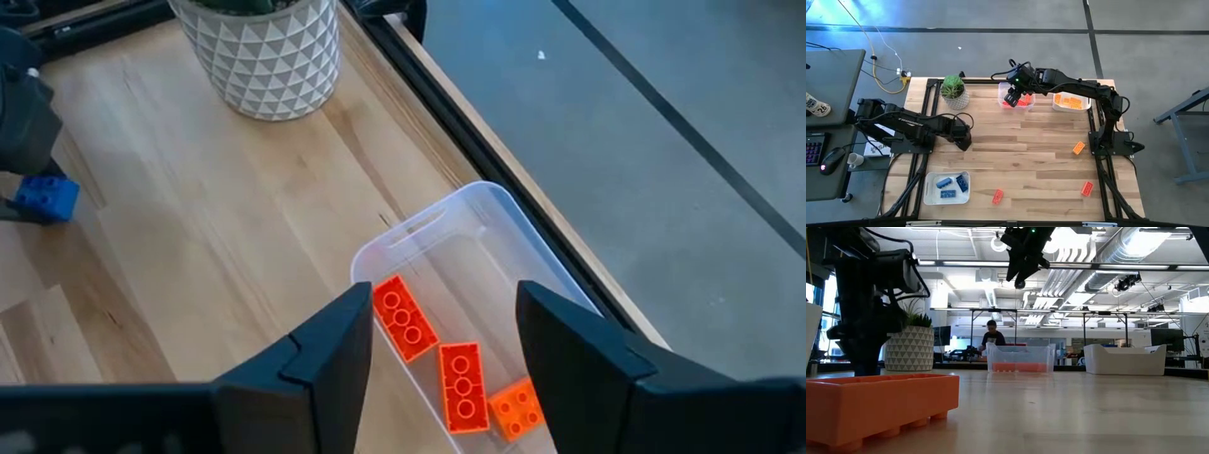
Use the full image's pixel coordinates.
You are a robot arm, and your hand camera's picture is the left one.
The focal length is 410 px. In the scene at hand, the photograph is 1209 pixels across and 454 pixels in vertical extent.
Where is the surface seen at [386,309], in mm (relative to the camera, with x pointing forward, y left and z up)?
(340, 20, -67)

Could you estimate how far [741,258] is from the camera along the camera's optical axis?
1.413 meters

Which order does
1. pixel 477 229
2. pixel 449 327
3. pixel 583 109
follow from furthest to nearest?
pixel 583 109
pixel 477 229
pixel 449 327

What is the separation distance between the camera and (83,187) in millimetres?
370

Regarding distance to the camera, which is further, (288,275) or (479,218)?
(479,218)

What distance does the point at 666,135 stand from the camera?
157.8cm

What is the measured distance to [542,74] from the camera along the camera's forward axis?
1.634 m

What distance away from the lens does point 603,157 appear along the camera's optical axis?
4.957ft

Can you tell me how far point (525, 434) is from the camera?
1.111 feet

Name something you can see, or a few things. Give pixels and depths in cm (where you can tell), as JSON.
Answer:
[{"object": "clear tray", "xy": [434, 227]}, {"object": "blue block", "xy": [45, 200], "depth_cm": 31.5}]

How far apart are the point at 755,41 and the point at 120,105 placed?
2.429 m

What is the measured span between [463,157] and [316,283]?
0.199 m

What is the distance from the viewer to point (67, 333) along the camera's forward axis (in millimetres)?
325

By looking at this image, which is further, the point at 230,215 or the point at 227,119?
the point at 227,119

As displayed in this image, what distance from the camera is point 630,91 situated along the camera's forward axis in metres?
1.646

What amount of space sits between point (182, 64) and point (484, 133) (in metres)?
0.332

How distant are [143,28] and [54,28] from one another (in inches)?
3.01

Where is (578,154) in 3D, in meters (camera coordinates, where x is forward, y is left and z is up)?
(1.503, -0.624, 0.269)
